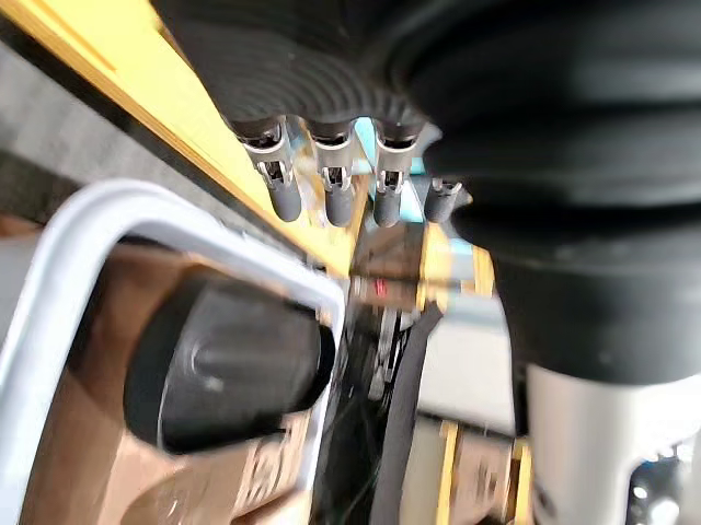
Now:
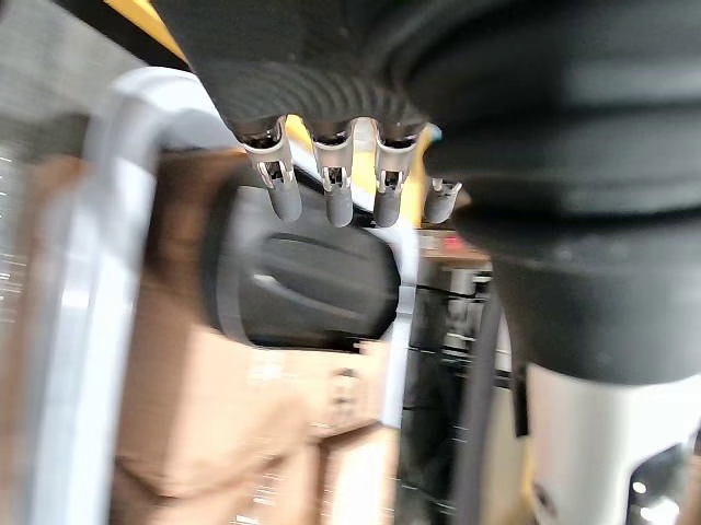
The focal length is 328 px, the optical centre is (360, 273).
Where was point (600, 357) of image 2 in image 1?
on the gripper
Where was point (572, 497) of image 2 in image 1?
on the gripper
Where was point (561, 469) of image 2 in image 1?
on the gripper
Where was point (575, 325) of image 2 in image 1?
on the gripper
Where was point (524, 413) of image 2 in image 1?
on the gripper
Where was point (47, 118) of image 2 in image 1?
out of view
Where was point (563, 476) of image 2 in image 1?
on the gripper
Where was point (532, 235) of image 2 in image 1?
on the gripper
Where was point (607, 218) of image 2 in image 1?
on the gripper
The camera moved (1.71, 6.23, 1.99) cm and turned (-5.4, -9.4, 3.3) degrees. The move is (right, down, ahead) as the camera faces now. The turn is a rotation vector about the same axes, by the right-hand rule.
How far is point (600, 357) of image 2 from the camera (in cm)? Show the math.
Same point in image 1: it moves with the camera, so can't triangulate
Depth by eye ≈ 5.1 cm
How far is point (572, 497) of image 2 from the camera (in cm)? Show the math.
Same point in image 1: it moves with the camera, so can't triangulate
Depth by eye ≈ 6.0 cm
